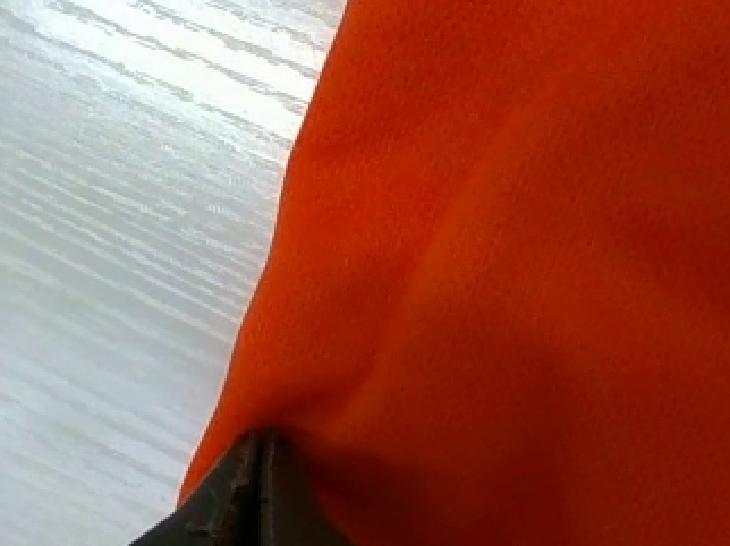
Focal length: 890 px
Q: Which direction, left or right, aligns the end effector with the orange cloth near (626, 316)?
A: The answer is right.
